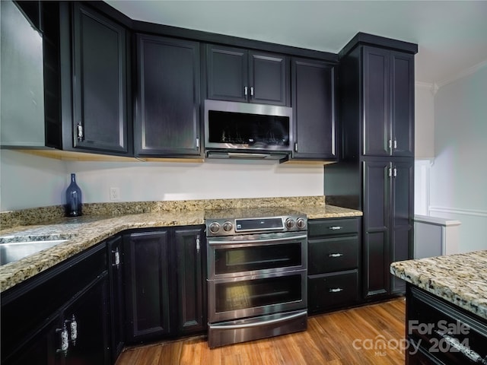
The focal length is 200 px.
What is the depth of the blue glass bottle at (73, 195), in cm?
176.1
